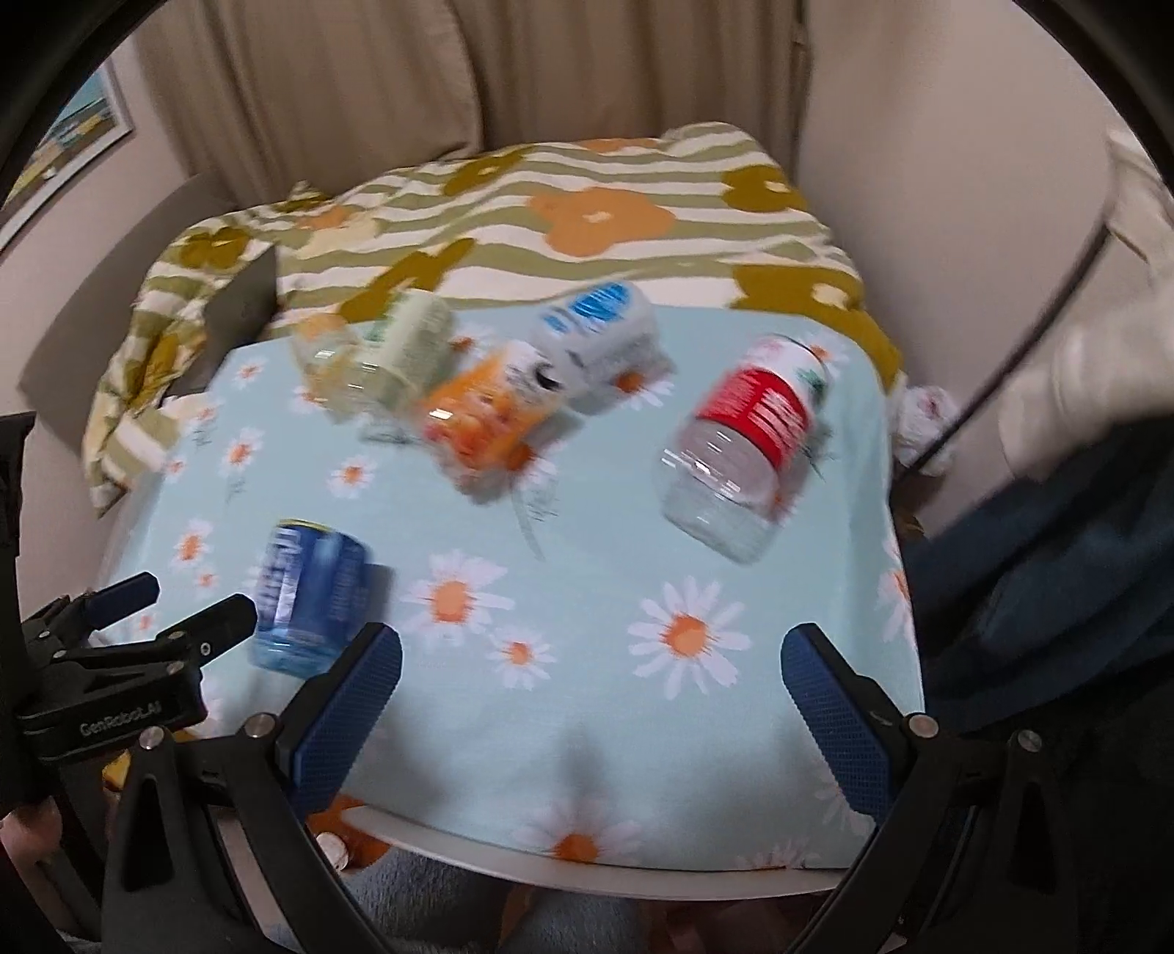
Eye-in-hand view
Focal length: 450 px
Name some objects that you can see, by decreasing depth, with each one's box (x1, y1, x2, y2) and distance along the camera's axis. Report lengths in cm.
1. striped floral blanket: [82, 123, 901, 511]; 73.8 cm
2. white plastic bag: [892, 387, 959, 477]; 57.8 cm
3. blue can: [251, 520, 371, 678]; 20.2 cm

